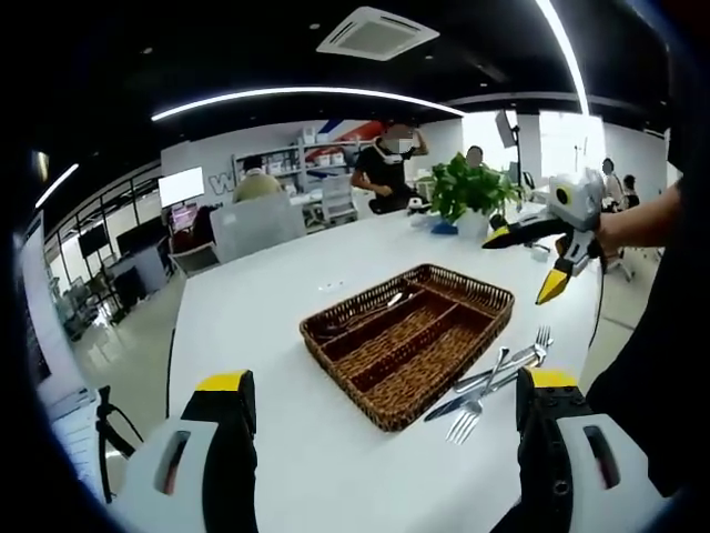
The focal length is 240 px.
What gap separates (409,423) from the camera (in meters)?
0.255

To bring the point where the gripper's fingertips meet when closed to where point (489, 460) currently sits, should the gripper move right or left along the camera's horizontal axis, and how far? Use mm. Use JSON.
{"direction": "right", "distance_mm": 134}

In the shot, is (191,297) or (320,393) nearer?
(320,393)

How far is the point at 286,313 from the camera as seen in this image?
525mm

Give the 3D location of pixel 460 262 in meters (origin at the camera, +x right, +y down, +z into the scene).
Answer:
(0.260, -0.034, 0.689)

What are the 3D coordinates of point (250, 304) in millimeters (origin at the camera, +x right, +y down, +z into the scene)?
(-344, 85, 570)

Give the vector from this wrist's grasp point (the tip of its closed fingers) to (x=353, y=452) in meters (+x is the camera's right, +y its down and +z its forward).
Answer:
(-0.025, 0.163, 0.096)

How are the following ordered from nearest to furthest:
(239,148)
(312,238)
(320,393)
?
(320,393) → (312,238) → (239,148)

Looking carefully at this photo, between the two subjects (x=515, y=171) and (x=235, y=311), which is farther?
(x=515, y=171)

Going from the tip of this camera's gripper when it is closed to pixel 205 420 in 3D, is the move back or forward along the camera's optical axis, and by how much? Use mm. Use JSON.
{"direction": "back", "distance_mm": 69}

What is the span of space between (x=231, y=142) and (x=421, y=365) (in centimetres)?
561.6

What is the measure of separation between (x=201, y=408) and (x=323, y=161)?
5624mm

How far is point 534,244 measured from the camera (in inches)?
29.87

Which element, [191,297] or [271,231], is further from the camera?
[271,231]

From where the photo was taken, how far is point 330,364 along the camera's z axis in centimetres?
31.7

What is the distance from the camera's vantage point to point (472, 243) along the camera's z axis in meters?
0.825

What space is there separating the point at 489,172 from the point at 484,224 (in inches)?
8.32

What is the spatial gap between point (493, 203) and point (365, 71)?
419.7 centimetres

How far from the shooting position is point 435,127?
17.791ft

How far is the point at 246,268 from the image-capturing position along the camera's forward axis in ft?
2.762

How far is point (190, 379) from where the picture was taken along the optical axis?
308 millimetres

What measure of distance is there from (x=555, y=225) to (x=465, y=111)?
625.0 cm

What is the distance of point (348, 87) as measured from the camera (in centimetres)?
334.2

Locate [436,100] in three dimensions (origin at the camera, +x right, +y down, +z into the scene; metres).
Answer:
(1.454, -4.178, 4.399)

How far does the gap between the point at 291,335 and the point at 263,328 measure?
0.084m

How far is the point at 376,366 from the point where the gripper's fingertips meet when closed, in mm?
214

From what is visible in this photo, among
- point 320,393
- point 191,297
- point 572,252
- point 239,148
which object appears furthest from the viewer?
point 239,148
